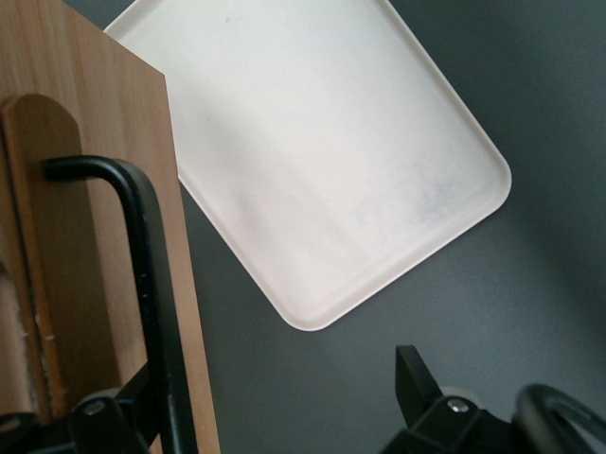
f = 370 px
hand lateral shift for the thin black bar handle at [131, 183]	Left 0.046 m
